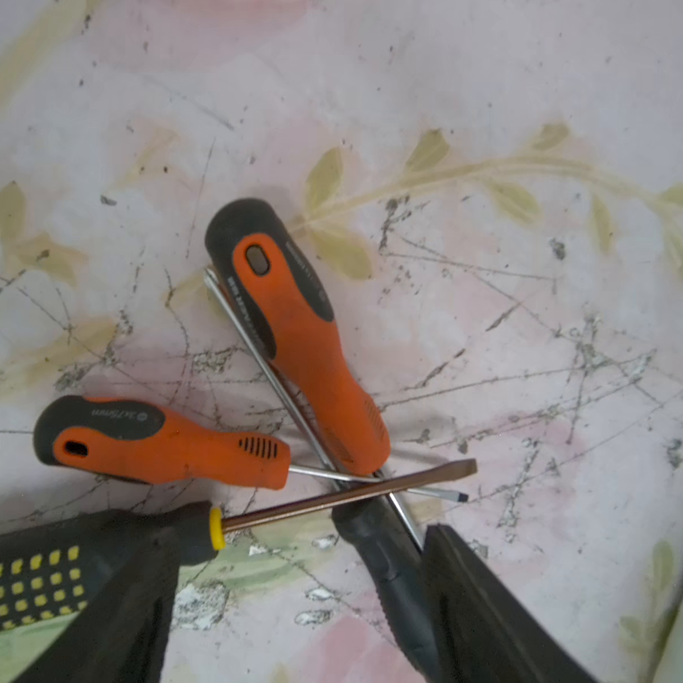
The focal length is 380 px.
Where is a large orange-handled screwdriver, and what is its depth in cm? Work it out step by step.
Position in the image: (305, 331)
Edges: (227, 205), (376, 469)
Apparent size = √((376 − 227)² + (469 − 205)²) = 303 px
Physical size ≈ 10.2 cm
Distance from the camera = focal length × physical size ÷ apparent size = 380 × 10.2 ÷ 303 = 12.8 cm
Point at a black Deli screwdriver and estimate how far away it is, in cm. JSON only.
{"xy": [382, 563], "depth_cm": 14.4}
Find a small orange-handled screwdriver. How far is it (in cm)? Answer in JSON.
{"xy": [164, 443], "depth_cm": 12.6}
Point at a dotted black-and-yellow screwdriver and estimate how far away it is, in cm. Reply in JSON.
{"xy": [11, 584], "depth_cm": 11.7}
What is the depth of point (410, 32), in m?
0.15
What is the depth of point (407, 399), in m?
0.16
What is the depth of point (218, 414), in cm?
15.1
